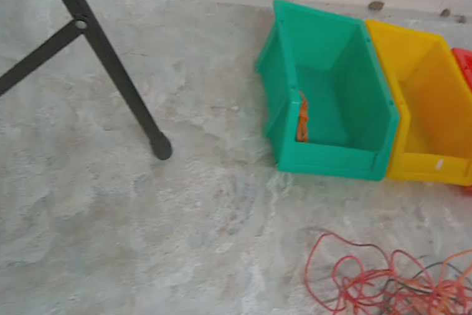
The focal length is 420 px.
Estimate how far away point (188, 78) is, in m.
0.462
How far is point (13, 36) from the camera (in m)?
0.418
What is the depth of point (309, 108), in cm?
49.9
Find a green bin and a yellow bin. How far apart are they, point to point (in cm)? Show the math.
Green bin: pixel (316, 59), depth ≈ 53.8 cm
Yellow bin: pixel (445, 125), depth ≈ 52.2 cm
Gap across the image ≈ 17.7 cm
Depth gap = 53.8 - 52.2 = 1.6 cm
Straight-line distance = sqrt(gap across the image^2 + depth gap^2) = sqrt(17.7^2 + 1.6^2) = 17.8 cm
